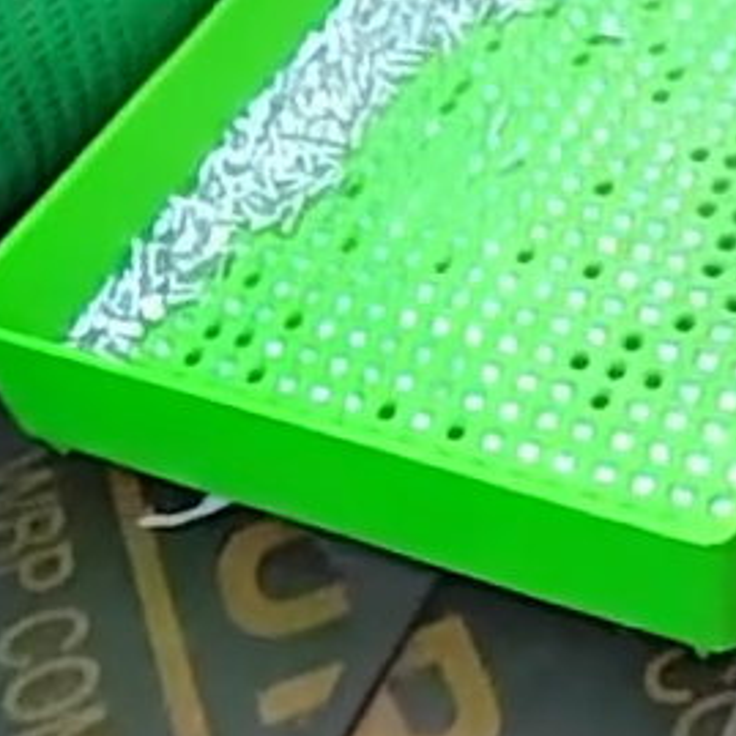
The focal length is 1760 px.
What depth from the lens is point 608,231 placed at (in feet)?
1.074

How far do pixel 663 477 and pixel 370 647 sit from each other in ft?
0.181

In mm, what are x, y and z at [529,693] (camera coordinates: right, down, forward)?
(26, 51, 280)

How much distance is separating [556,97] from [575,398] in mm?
80

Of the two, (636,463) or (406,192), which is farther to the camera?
(406,192)

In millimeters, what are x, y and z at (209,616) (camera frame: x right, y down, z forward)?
(-27, 42, 305)

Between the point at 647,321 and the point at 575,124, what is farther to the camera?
the point at 575,124

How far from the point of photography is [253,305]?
336 millimetres

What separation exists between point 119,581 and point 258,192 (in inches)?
3.32

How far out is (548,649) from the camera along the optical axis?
284 millimetres

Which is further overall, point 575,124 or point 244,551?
point 575,124

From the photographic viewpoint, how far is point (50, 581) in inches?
12.49

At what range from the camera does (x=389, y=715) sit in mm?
283

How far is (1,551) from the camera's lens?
32.5 centimetres

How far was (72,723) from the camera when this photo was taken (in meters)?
0.296

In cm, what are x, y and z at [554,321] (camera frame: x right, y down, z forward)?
(3.3, -0.8, 31.5)

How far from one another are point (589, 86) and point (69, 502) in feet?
0.432

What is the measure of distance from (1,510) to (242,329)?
0.055m

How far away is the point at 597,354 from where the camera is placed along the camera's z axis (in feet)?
1.009

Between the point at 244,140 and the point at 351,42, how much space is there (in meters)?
0.035

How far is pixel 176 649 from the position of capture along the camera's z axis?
30.2 centimetres
